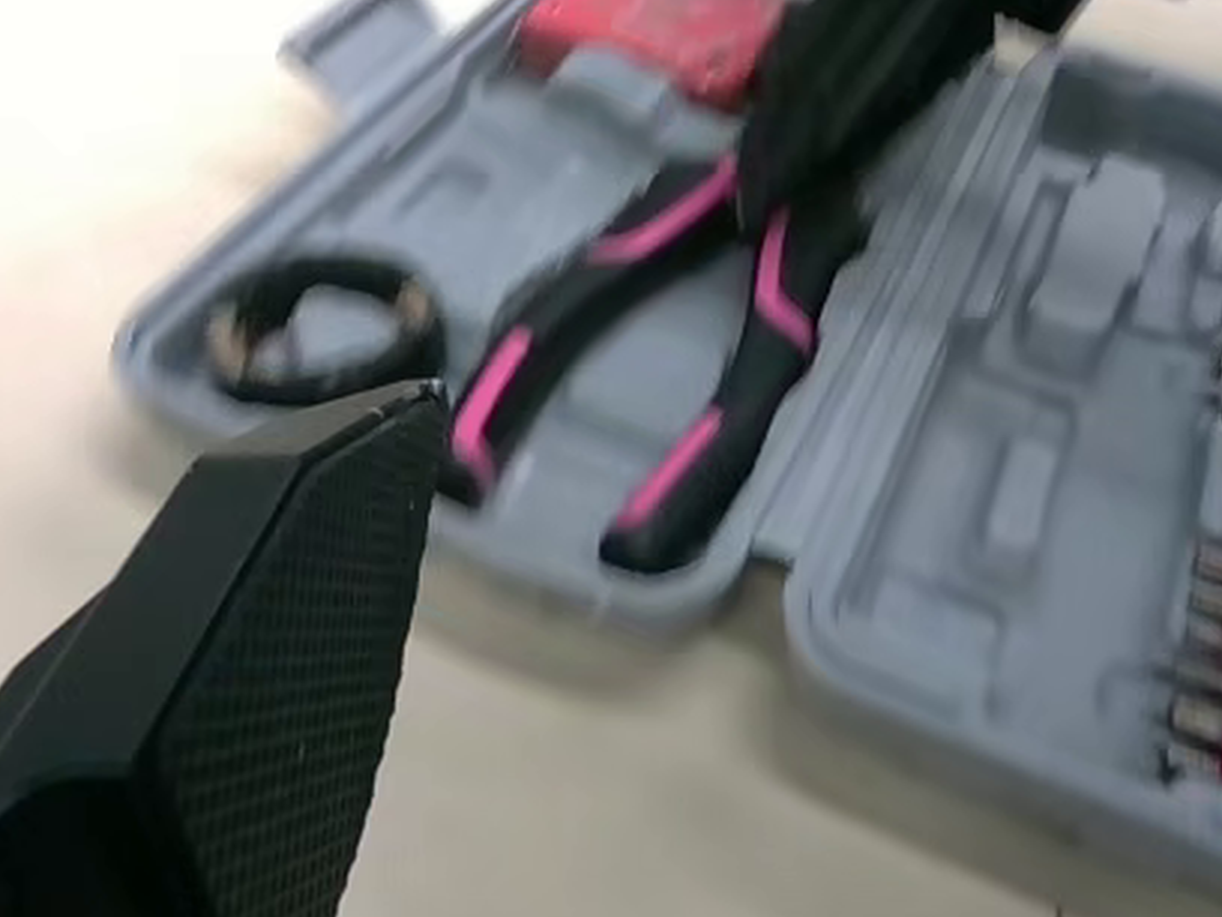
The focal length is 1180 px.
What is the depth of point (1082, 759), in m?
0.18
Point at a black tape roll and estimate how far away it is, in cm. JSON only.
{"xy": [253, 310], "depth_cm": 22.2}
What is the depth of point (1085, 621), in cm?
19.4
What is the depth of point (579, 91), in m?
0.28
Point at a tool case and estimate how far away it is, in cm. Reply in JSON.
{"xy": [998, 474], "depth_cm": 21.4}
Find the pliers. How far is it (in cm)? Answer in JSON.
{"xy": [678, 220], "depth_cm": 24.3}
